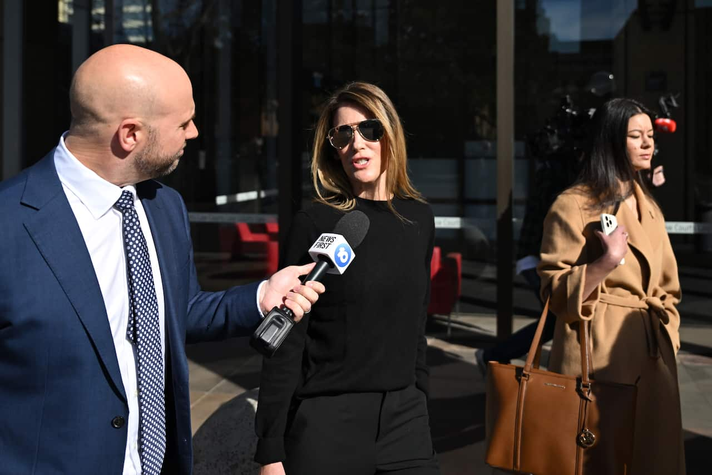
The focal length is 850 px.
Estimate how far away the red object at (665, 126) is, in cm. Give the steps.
Edge pixels: (654, 125), (676, 125)
Real size ≈ 15.9 cm
Size in the image = 676 - 654 = 22 px
Distance from the camera = focal length * real size / size in the image = 850 * 15.9 / 22 = 614.3 cm
